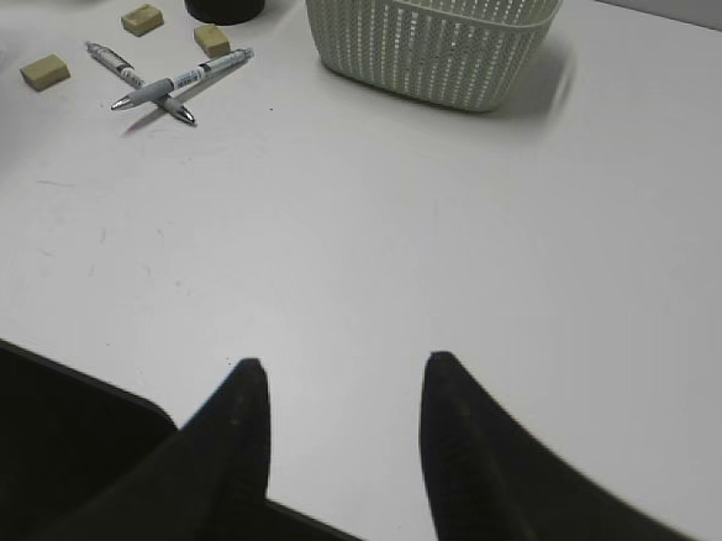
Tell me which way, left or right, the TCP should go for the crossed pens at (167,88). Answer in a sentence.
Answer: The crossed pens at (167,88) is positioned to the gripper's left.
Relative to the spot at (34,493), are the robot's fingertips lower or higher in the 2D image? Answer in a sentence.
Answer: The robot's fingertips are higher in the 2D image.
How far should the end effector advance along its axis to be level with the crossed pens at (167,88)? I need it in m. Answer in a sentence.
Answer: Only counting the approach direction, the crossed pens at (167,88) is forward of the fingertip plane by 0.419 m.
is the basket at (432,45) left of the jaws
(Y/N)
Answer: N.
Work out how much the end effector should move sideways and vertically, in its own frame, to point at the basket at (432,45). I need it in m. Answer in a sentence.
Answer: The in-plane displacement from the gripper axis to the basket at (432,45) amounts to 0.073 m right and 0.039 m up.
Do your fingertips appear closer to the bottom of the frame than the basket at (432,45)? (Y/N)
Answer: Y.
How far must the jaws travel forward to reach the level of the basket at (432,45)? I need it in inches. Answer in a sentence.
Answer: The approach-axis offset between the TCP and the basket at (432,45) is 15.8 in.
